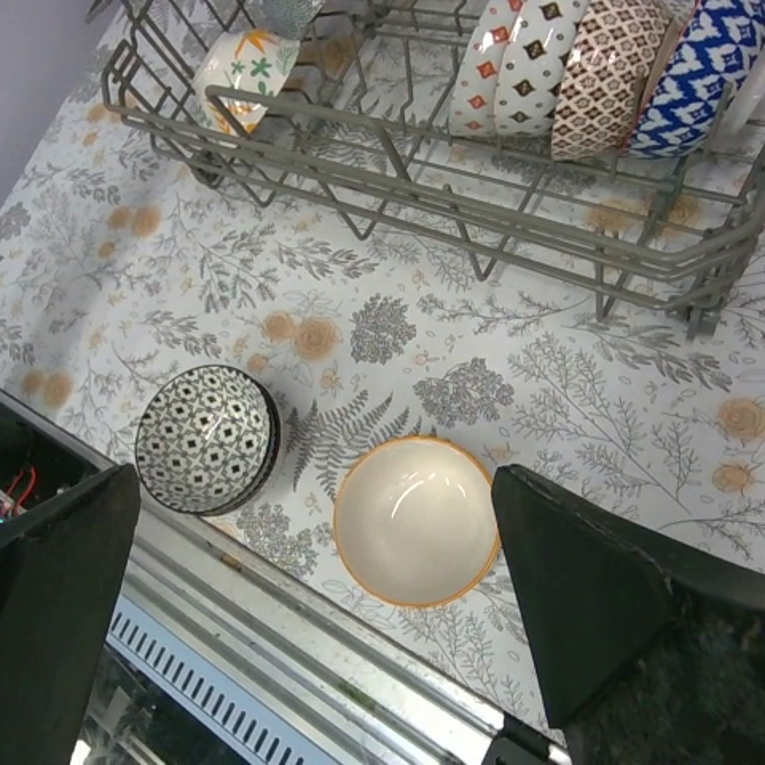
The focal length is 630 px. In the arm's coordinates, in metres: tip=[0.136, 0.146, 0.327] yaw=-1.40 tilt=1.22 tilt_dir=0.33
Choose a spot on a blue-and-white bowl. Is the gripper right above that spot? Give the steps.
Blue-and-white bowl: pixel (721, 43)
Where the gripper would land: (503, 549)
Error right in the picture ≈ 0.156 m
Error up in the picture ≈ 0.256 m
Picture right, in the arm's axes = (cos(yaw), sin(yaw)) = (cos(-1.40), sin(-1.40)) = (0.170, -0.985)
Picture up, in the arm's axes = (-sin(yaw), cos(yaw)) = (0.985, 0.170)
Move = error right × picture right + error up × picture up = 0.156 × (0.170, -0.985) + 0.256 × (0.985, 0.170) = (0.279, -0.110) m
New position = tip + move = (0.136, 0.146) + (0.279, -0.110) = (0.415, 0.036) m
Length of the move = √(0.279² + (-0.110)²) = 0.300 m
Lined up (within 0.02 m)? 0.300 ≥ 0.02, so no
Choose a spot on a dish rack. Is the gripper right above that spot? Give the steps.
Dish rack: pixel (657, 235)
Where the gripper would land: (503, 549)
Error right in the picture ≈ 0.128 m
Error up in the picture ≈ 0.218 m
Picture right, in the arm's axes = (cos(yaw), sin(yaw)) = (cos(-1.40), sin(-1.40)) = (0.170, -0.985)
Picture up, in the arm's axes = (-sin(yaw), cos(yaw)) = (0.985, 0.170)
Move = error right × picture right + error up × picture up = 0.128 × (0.170, -0.985) + 0.218 × (0.985, 0.170) = (0.236, -0.089) m
New position = tip + move = (0.136, 0.146) + (0.236, -0.089) = (0.372, 0.057) m
Length of the move = √(0.236² + (-0.089)²) = 0.252 m
Lined up (within 0.02 m)? 0.252 ≥ 0.02, so no
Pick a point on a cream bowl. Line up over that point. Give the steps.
Cream bowl: pixel (416, 537)
Where the gripper would land: (503, 549)
Error right in the picture ≈ -0.054 m
Error up in the picture ≈ 0.007 m
Picture right, in the arm's axes = (cos(yaw), sin(yaw)) = (cos(-1.40), sin(-1.40)) = (0.170, -0.985)
Picture up, in the arm's axes = (-sin(yaw), cos(yaw)) = (0.985, 0.170)
Move = error right × picture right + error up × picture up = -0.054 × (0.170, -0.985) + 0.007 × (0.985, 0.170) = (-0.002, 0.054) m
New position = tip + move = (0.136, 0.146) + (-0.002, 0.054) = (0.134, 0.200) m
Length of the move = √((-0.002)² + 0.054²) = 0.054 m
Lined up to begin with (within 0.02 m)? 0.054 ≥ 0.02, so no
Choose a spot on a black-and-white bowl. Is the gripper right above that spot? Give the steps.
Black-and-white bowl: pixel (207, 442)
Where the gripper would land: (503, 549)
Error right in the picture ≈ -0.201 m
Error up in the picture ≈ 0.079 m
Picture right, in the arm's axes = (cos(yaw), sin(yaw)) = (cos(-1.40), sin(-1.40)) = (0.170, -0.985)
Picture up, in the arm's axes = (-sin(yaw), cos(yaw)) = (0.985, 0.170)
Move = error right × picture right + error up × picture up = -0.201 × (0.170, -0.985) + 0.079 × (0.985, 0.170) = (0.044, 0.211) m
New position = tip + move = (0.136, 0.146) + (0.044, 0.211) = (0.180, 0.357) m
Length of the move = √(0.044² + 0.211²) = 0.216 m
Lined up (within 0.02 m)? 0.216 ≥ 0.02, so no
